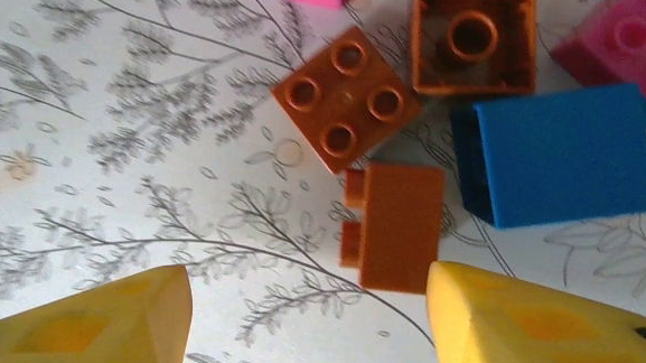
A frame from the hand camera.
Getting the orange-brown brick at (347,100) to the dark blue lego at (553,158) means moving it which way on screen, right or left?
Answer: right
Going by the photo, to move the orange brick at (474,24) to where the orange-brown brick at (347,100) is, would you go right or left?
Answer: left
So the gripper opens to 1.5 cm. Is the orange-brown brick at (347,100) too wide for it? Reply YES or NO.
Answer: YES
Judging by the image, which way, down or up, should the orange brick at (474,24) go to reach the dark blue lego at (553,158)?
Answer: down
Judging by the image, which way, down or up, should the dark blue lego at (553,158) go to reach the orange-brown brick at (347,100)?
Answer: up
